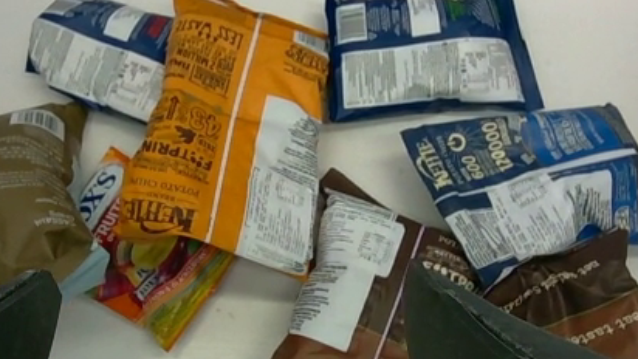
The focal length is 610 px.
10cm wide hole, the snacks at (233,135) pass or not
no
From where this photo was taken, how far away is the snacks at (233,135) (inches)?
18.6
